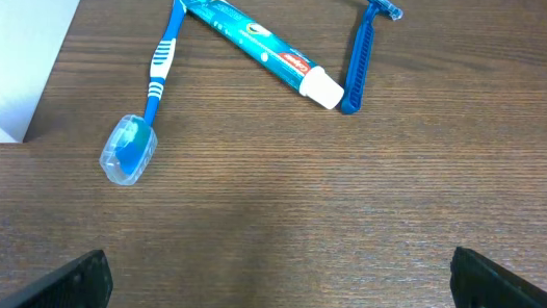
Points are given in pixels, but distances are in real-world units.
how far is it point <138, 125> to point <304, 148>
They're about 0.100 m apart.
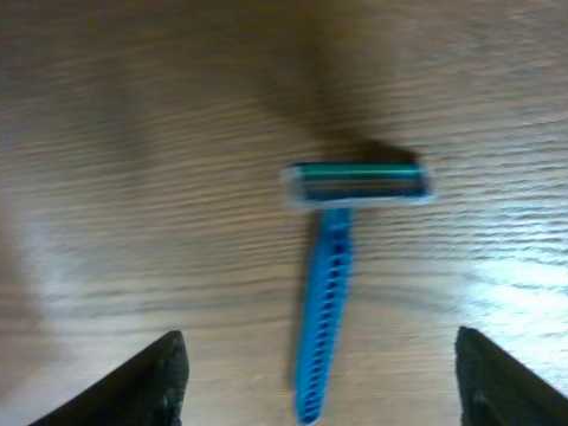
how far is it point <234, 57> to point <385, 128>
They're about 0.047 m apart.
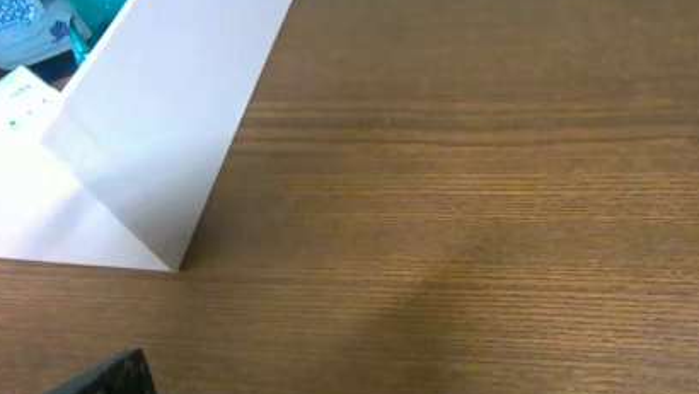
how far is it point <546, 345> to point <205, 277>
They're about 0.145 m apart.
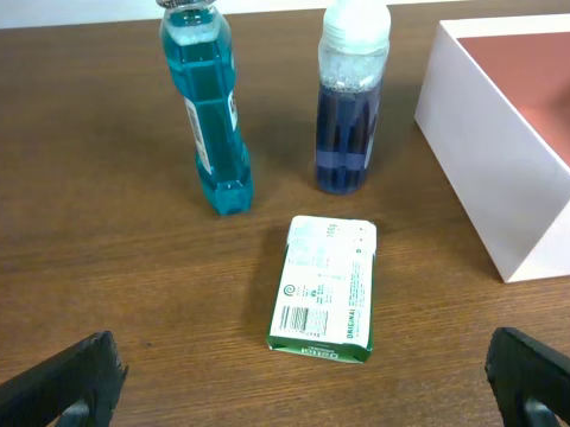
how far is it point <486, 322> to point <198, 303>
They're about 0.179 m apart.
